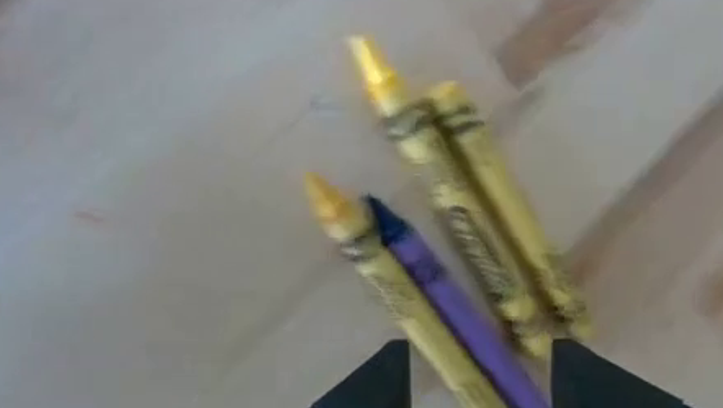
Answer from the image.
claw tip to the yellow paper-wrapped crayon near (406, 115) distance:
0.062 meters
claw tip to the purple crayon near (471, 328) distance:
0.028 meters
